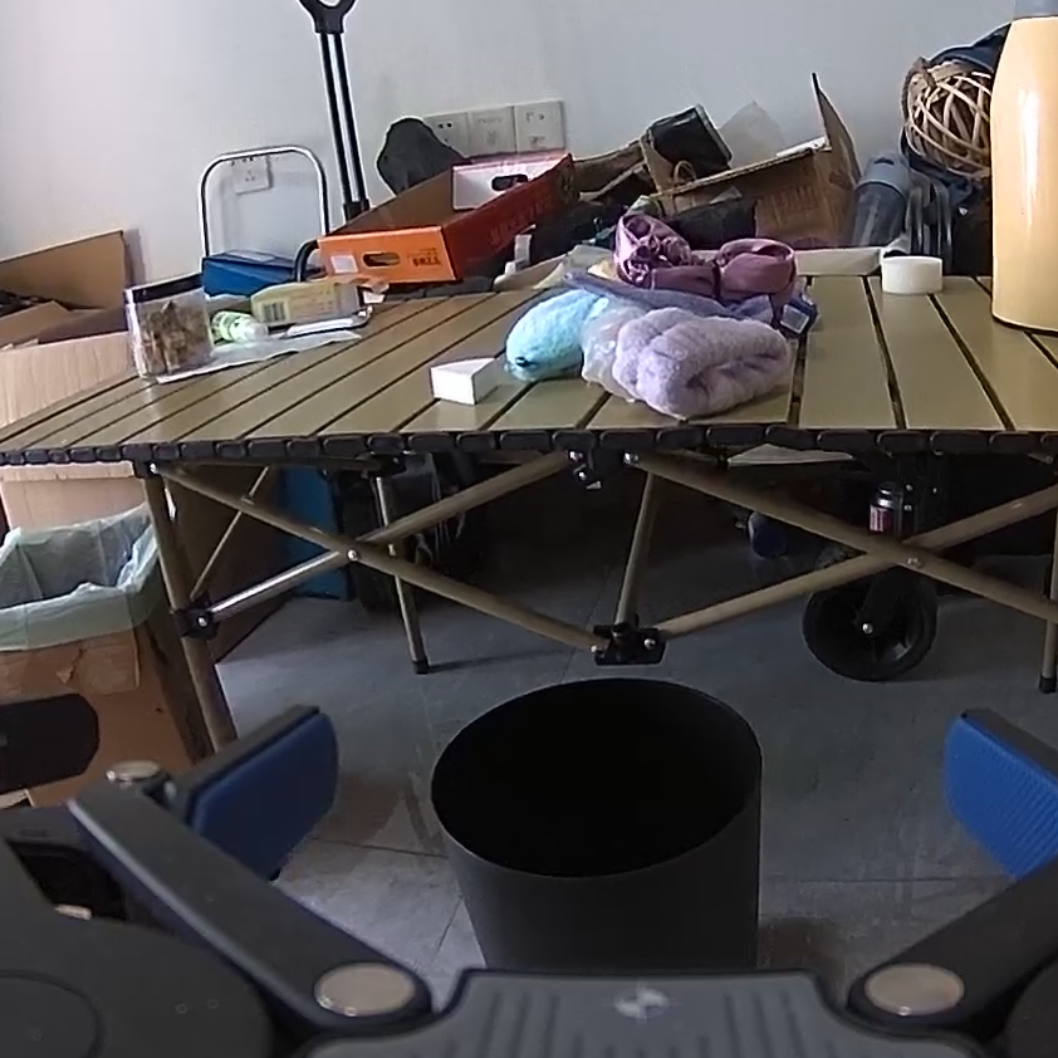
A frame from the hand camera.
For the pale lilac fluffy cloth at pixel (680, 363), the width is 5.9 centimeters.
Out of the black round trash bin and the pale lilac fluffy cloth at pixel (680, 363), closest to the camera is the pale lilac fluffy cloth.
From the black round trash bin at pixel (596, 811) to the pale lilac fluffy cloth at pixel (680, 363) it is 39.6 centimeters.
